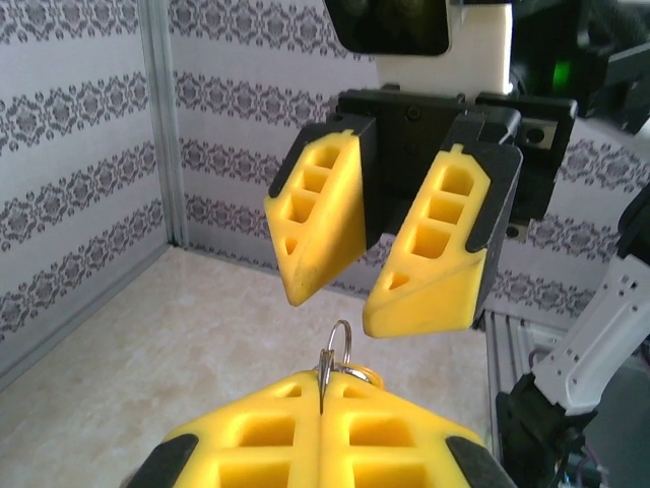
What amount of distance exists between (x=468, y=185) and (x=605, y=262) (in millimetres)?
751

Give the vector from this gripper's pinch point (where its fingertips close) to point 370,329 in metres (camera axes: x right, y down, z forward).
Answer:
(0.015, -0.009, 0.027)

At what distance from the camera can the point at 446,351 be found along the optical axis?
0.730 m

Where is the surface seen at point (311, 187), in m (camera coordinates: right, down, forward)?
(-0.003, -0.022, 0.149)

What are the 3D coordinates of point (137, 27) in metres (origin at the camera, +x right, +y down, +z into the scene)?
(-0.330, -0.400, 0.721)

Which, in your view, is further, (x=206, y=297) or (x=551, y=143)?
(x=206, y=297)

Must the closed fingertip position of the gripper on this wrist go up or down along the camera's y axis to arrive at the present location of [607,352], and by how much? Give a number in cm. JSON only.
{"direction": "down", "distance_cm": 7.8}

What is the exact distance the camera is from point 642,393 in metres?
0.681

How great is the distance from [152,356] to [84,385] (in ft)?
0.341

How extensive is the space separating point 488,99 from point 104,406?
25.12 inches

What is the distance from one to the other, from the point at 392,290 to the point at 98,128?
2.434 ft

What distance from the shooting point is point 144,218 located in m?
0.875

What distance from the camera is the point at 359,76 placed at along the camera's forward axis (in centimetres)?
68.3

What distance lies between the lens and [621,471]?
562 mm

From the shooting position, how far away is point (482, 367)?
70.4 cm

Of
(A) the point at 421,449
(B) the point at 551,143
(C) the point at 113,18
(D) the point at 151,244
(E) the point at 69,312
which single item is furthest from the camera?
(D) the point at 151,244

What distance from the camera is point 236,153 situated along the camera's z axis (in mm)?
834

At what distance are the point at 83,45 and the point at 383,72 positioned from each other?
2.161 feet

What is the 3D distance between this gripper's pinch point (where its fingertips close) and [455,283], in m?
0.050

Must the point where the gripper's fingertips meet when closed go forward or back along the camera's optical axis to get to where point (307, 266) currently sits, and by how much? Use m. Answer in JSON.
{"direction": "forward", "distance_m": 0.042}

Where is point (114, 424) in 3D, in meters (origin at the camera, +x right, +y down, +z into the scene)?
(-0.286, 0.248, 0.555)

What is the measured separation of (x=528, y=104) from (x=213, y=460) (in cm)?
15.1

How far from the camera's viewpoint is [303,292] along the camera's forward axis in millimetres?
138

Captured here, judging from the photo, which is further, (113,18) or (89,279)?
(89,279)

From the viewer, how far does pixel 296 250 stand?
0.133 meters

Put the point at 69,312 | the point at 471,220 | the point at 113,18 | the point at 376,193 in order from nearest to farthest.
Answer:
the point at 471,220
the point at 376,193
the point at 113,18
the point at 69,312
